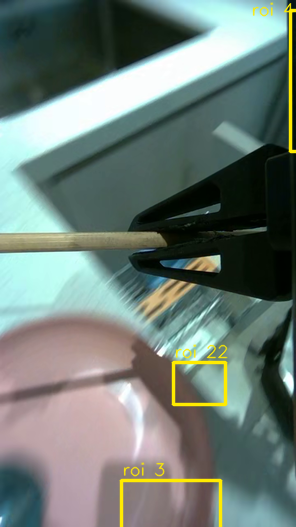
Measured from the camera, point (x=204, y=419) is 20 centimetres away.
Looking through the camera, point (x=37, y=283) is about 27 centimetres away.
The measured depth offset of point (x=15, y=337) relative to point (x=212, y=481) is 5 centimetres.
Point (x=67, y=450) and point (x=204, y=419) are 11 centimetres apart.
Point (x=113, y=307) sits 26 centimetres from the camera.
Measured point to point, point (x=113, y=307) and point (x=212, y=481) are 15 centimetres apart.
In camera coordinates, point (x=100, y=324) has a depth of 23 centimetres.
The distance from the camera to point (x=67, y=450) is 21 centimetres.
